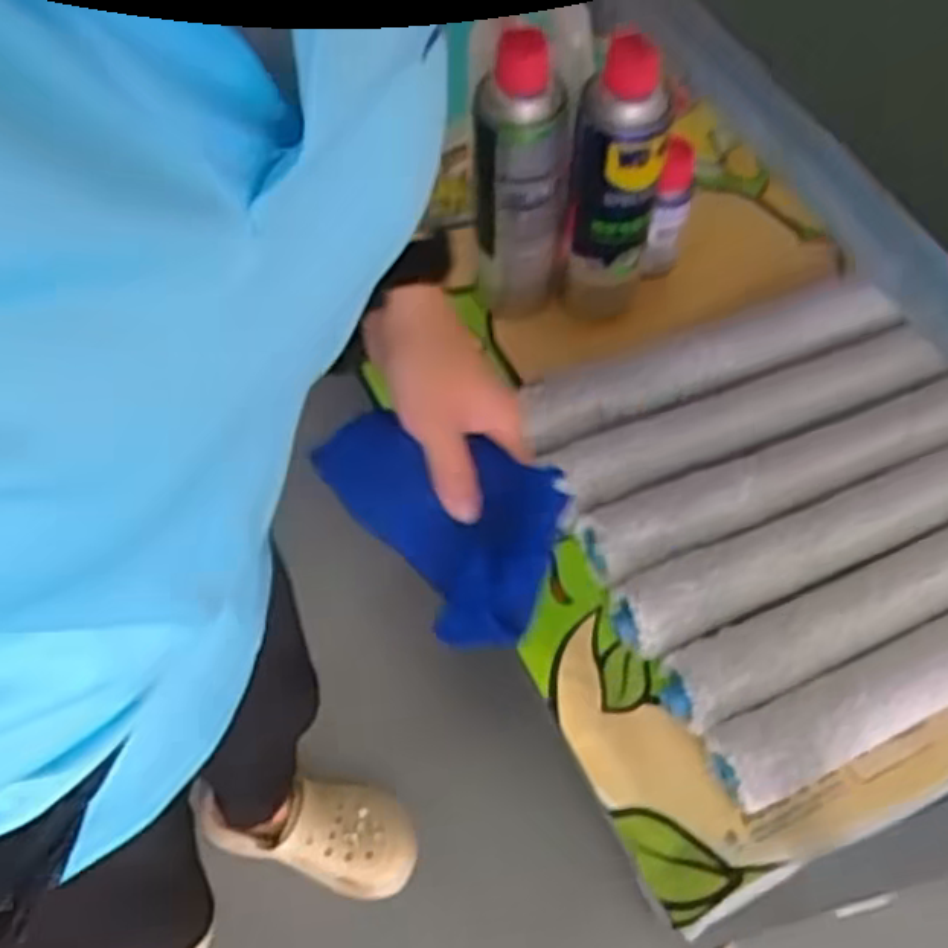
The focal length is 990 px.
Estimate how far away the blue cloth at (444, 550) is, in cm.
50.6
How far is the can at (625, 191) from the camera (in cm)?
73.2
